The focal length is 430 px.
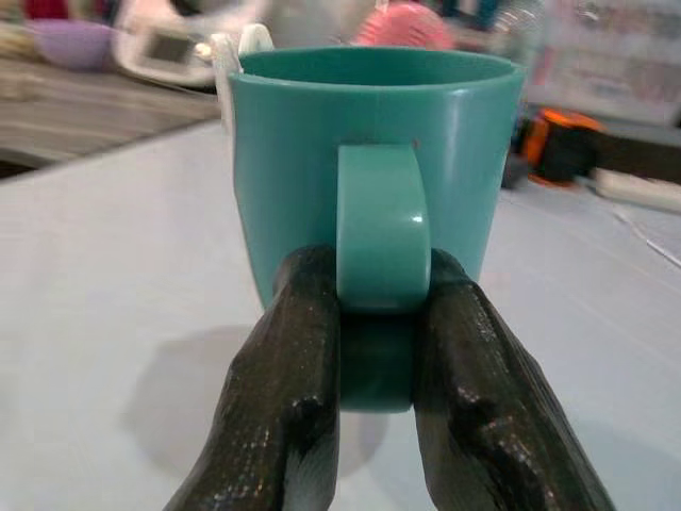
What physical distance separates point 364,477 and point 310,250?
117mm

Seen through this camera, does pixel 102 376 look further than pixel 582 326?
No

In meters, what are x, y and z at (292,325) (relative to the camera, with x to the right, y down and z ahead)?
(-0.007, 0.011, 0.065)

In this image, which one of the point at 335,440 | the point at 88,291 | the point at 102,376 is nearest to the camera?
the point at 335,440

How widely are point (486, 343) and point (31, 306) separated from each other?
0.821 ft

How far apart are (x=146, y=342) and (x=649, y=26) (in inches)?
24.63

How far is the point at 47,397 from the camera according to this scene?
17.8 cm

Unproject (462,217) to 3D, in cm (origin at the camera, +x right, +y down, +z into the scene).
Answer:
(3.1, -0.8, 10.9)

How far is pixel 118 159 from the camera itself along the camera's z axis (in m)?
0.465

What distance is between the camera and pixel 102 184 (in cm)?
39.5

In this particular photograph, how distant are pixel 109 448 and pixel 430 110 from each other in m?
0.165

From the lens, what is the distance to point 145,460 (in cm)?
15.9

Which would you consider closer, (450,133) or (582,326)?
(450,133)

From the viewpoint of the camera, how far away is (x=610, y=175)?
1.758 feet

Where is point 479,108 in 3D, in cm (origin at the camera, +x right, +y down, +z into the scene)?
(3.0, -3.0, 9.3)

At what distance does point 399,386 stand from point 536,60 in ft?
1.954

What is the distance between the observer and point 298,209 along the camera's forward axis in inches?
3.98

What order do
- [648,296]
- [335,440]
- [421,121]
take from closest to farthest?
[335,440], [421,121], [648,296]

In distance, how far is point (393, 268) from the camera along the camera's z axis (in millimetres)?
69

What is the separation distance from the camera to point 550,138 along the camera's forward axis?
518mm

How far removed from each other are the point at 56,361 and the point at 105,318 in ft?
0.112

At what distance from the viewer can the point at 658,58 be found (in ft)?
1.706

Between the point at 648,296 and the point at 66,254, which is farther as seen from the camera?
the point at 648,296
